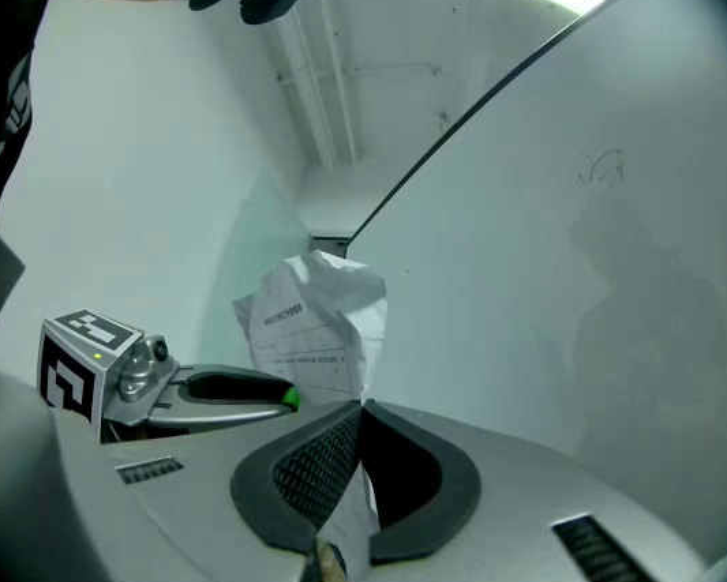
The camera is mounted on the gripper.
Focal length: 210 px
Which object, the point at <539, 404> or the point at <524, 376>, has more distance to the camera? the point at <524, 376>
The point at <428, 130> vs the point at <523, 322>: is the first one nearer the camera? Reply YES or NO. NO
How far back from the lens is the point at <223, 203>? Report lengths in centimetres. 118.7 cm
